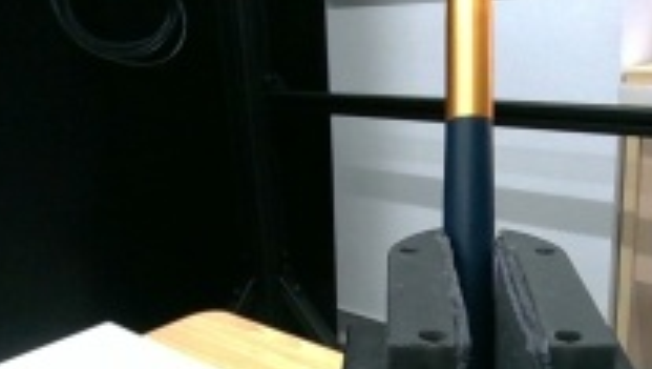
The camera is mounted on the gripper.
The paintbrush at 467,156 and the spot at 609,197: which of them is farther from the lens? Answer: The spot at 609,197
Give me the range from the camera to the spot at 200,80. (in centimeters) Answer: 155.5 cm
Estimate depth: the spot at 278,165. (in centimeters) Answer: 151.4 cm
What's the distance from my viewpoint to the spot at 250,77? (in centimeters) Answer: 144.5 cm
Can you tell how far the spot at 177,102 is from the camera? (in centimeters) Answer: 152.6 cm
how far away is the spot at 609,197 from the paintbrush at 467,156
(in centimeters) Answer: 129.7 cm
